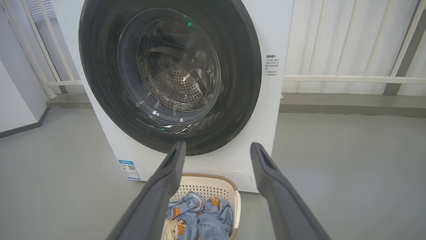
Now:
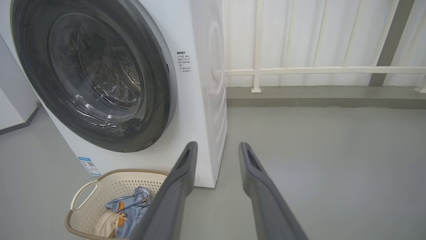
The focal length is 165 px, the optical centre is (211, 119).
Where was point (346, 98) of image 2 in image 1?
[366, 106]
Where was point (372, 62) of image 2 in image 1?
[390, 72]
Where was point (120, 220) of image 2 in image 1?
[180, 228]
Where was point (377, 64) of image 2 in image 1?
[396, 74]
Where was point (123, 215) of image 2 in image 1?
[182, 222]
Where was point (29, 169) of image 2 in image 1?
[50, 172]
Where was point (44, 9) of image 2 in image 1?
[128, 1]
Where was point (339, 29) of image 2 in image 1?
[361, 40]
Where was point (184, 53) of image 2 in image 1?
[274, 57]
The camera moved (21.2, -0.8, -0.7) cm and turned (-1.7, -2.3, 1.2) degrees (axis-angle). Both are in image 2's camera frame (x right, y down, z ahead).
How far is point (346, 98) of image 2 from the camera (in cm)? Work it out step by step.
Same point in image 1: (366, 106)
Lens distortion: too large to triangulate
Estimated depth ~ 100.2 cm
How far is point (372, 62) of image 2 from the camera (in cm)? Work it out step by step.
Same point in image 1: (390, 72)
Lens distortion: too large to triangulate
Estimated depth ~ 98.3 cm
